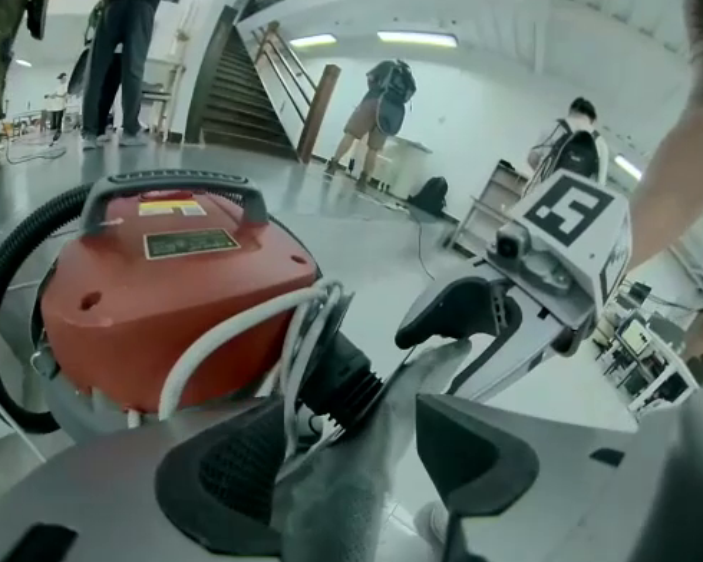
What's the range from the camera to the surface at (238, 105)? Around 208.0 centimeters.
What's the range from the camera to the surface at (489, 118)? Around 219.2 centimeters.
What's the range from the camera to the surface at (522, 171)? Around 214.4 centimeters.
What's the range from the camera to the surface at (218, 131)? Around 176.5 centimeters.
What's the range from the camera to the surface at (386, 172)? Around 284.2 centimeters.
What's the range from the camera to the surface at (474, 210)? Around 245.8 centimeters.
